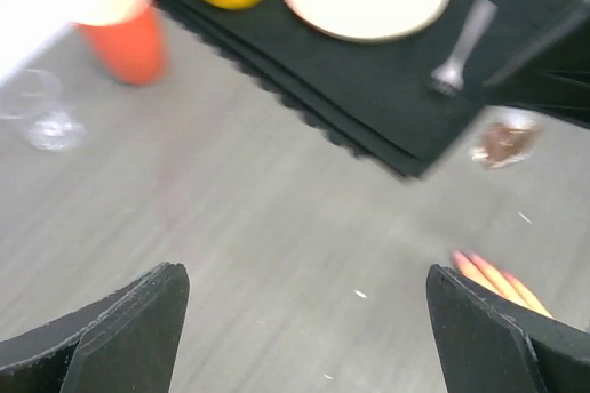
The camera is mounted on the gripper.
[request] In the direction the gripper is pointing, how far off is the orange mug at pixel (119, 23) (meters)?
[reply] 0.358 metres
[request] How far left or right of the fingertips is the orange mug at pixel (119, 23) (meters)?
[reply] left 0.192 metres
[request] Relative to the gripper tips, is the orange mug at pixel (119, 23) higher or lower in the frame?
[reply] higher
